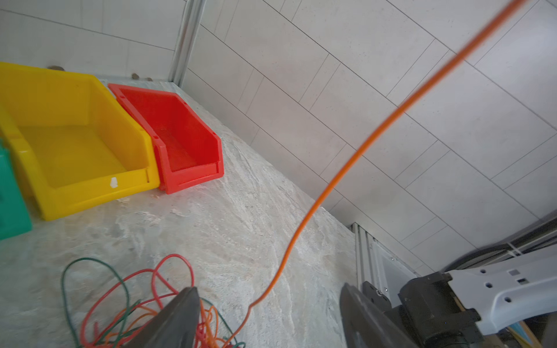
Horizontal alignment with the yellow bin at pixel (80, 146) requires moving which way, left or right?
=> Left.
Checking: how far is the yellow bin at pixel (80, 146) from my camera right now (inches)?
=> 11.2 inches.
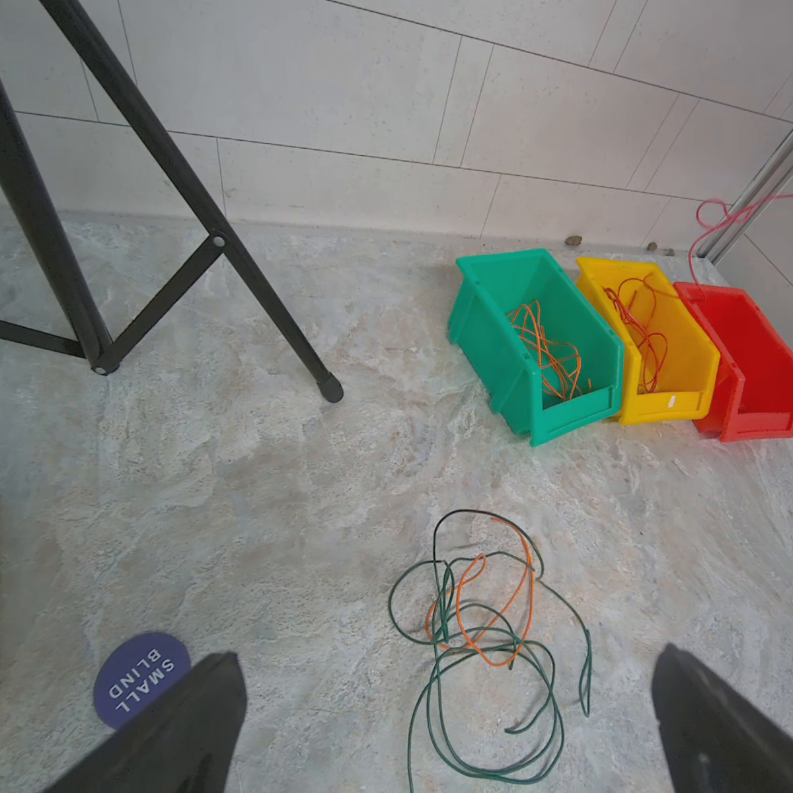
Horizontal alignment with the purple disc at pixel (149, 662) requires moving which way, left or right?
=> Left.
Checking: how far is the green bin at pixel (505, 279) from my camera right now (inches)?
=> 18.6 inches.
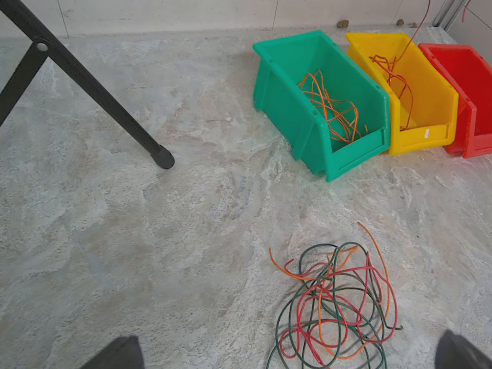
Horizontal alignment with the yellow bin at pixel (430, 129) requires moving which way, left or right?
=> Right.
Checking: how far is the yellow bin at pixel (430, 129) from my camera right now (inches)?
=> 17.5 inches.
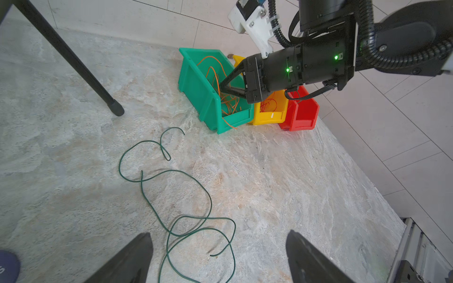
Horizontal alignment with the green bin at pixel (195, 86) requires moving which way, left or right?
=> Left.
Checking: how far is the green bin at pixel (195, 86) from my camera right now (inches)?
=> 13.0 inches.
